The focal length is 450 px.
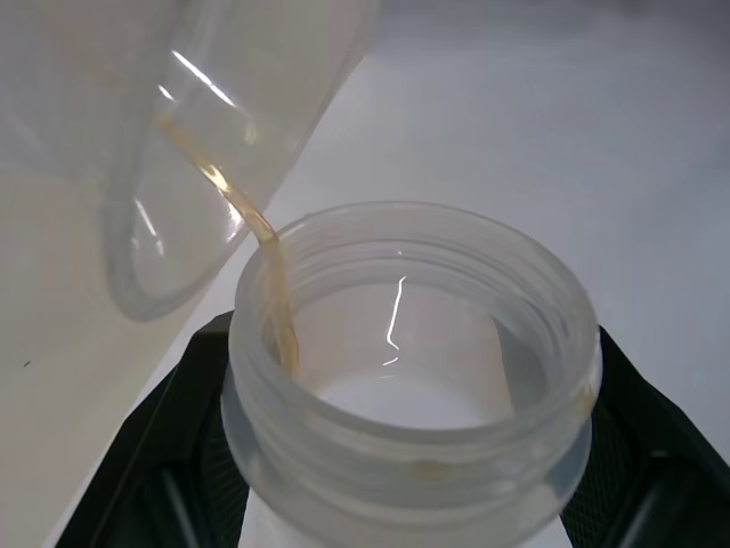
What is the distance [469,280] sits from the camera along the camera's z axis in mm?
83

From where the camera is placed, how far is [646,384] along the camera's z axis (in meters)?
0.072

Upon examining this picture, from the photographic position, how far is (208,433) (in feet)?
0.202

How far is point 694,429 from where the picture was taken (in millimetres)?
68

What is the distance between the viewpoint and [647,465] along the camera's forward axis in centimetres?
6.4

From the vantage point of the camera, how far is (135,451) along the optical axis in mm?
60

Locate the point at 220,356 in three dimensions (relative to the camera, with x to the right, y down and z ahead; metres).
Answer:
(-0.021, 0.013, 0.070)

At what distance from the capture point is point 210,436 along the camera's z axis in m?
0.062

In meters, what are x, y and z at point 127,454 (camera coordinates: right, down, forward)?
(-0.031, 0.025, 0.060)

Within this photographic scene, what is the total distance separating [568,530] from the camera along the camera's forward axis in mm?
74

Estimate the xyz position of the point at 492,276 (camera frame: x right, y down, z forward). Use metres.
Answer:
(0.024, 0.001, 0.081)

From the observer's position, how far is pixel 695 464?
0.063 m
